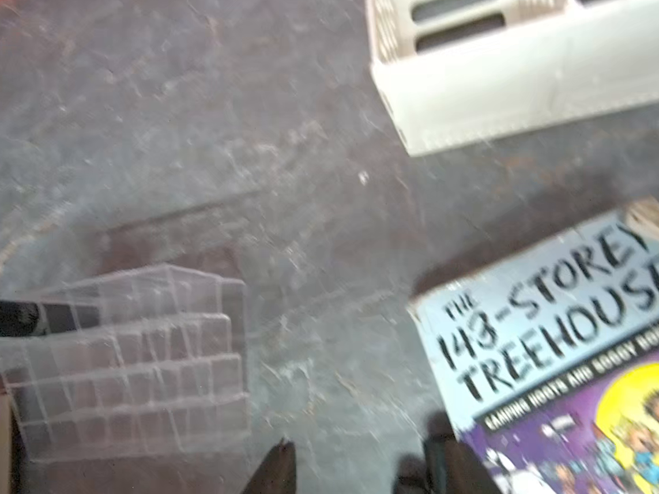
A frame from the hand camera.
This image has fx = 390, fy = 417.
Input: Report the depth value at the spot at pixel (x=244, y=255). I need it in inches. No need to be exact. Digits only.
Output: 11
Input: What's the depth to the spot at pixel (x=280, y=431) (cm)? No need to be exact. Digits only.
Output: 25
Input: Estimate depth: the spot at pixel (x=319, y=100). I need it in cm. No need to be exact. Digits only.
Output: 28
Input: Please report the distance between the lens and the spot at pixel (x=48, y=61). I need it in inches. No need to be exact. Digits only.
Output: 16
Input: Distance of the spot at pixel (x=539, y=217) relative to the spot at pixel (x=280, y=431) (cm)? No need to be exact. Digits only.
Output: 20
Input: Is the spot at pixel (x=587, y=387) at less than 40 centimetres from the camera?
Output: yes
